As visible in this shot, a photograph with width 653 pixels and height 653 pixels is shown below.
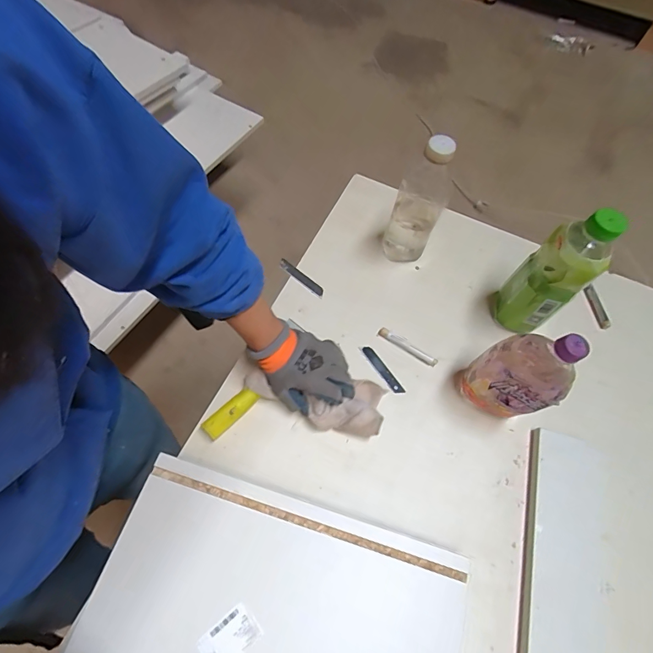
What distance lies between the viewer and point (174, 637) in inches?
22.31

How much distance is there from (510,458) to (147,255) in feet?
1.763

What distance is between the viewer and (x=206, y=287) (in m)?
0.401

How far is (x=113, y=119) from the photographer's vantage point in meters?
0.248

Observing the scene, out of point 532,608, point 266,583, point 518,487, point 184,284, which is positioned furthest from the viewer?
point 266,583

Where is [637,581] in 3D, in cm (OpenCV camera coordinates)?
(40.7, 33.3, 51.9)

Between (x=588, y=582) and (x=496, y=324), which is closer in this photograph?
(x=588, y=582)

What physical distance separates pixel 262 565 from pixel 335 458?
0.790 feet

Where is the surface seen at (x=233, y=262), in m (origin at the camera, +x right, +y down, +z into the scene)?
(-0.097, -0.067, 0.410)

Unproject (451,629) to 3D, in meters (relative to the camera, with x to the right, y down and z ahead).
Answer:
(0.159, 0.386, 0.502)

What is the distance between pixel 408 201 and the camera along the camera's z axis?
0.690m

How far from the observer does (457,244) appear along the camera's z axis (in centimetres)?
72.8

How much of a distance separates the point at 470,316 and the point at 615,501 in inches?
13.02

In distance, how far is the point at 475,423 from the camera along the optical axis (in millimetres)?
587

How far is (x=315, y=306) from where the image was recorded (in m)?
0.660

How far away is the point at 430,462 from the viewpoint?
0.551 m

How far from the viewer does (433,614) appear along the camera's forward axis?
521 mm

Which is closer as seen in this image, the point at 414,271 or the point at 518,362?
the point at 518,362

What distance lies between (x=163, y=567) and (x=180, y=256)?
0.529 m

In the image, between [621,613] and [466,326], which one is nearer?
[621,613]

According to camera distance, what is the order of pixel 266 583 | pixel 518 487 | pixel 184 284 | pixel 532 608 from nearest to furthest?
pixel 184 284 < pixel 532 608 < pixel 518 487 < pixel 266 583

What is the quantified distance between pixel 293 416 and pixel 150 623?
37.3 cm

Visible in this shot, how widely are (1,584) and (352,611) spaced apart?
442 millimetres
